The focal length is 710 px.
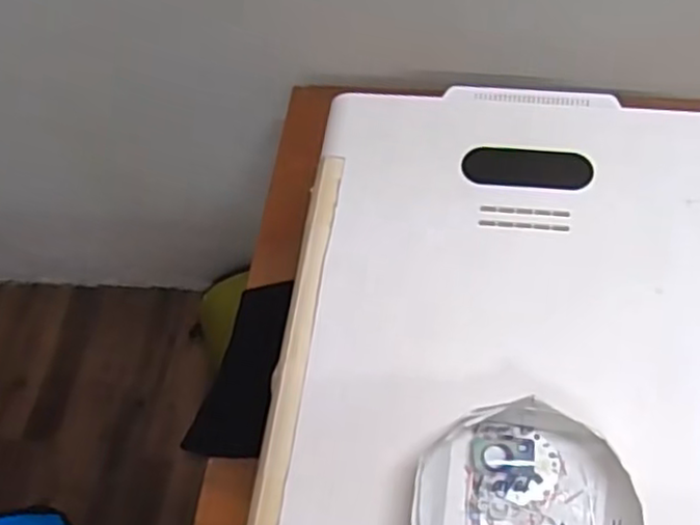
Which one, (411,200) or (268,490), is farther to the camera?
(411,200)

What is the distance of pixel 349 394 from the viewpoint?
59.6 centimetres

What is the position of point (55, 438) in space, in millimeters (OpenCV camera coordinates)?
(-653, 396, 1649)

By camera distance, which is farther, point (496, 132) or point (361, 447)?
point (496, 132)

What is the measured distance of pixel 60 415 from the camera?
1.679 m

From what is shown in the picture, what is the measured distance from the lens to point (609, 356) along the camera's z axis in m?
0.566

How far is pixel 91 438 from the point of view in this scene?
1632 millimetres

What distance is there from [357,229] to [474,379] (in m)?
0.182

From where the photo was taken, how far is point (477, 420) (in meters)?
0.528

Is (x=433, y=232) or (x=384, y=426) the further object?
(x=433, y=232)

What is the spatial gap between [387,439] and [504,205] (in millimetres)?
243

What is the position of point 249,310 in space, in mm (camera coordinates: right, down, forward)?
(-111, 55, 819)

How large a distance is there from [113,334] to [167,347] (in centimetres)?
14.8

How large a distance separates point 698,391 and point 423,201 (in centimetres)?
29.3

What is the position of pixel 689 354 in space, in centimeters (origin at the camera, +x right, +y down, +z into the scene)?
(28.0, 7.6, 56.1)

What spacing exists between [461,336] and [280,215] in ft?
1.177

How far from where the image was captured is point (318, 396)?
0.600 meters

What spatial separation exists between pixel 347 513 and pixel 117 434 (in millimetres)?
1192

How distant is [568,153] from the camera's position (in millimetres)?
672

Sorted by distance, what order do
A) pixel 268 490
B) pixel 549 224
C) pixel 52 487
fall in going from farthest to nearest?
pixel 52 487
pixel 549 224
pixel 268 490

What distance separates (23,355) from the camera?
5.821 feet

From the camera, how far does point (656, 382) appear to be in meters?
0.551

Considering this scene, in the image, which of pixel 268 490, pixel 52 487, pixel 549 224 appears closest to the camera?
pixel 268 490
